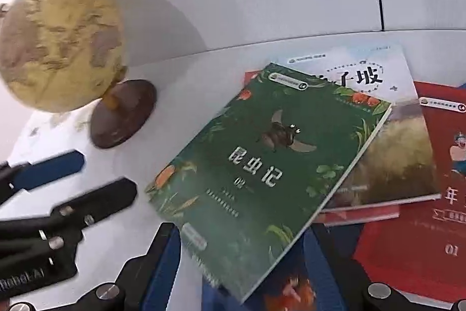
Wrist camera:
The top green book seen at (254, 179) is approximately 9 in in width.
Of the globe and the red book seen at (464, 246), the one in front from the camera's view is the red book.
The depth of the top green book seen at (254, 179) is 11 in.
